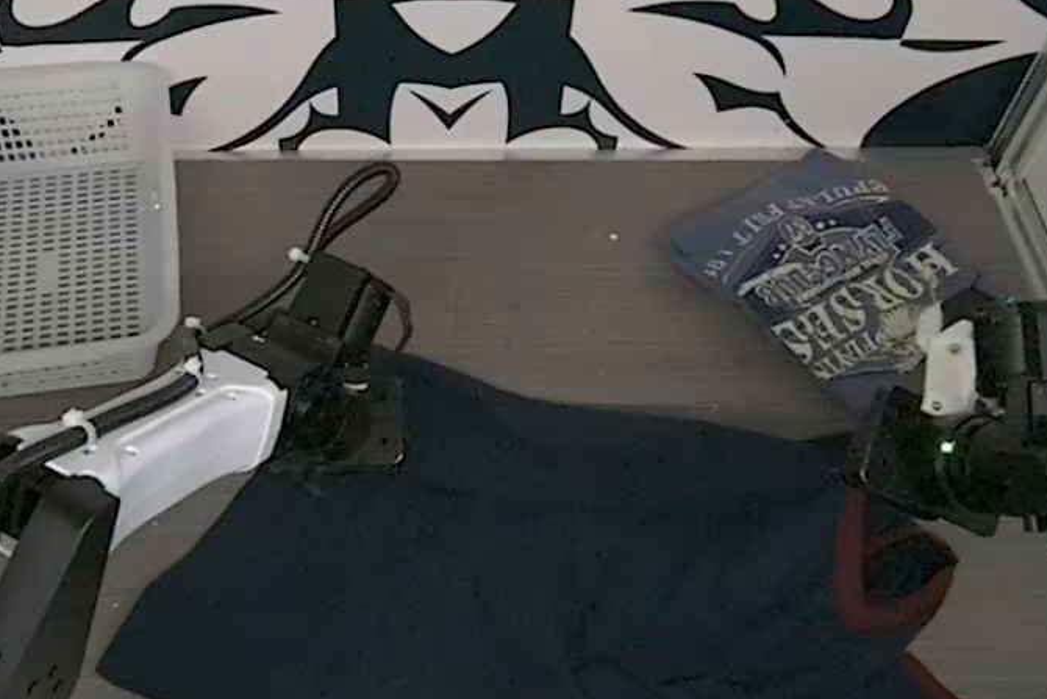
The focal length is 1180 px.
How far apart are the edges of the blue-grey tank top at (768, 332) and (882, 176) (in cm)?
22.2
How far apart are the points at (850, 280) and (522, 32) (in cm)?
38.9
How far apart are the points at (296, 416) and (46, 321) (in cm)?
47.1
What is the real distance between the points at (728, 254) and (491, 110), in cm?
29.2
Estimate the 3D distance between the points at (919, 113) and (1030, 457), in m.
0.734
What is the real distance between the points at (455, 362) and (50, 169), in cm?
47.4
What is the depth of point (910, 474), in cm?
73.1
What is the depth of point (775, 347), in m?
1.053
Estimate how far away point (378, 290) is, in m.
0.795
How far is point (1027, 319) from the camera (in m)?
0.640
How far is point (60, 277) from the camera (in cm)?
112.9
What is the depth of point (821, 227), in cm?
112.0
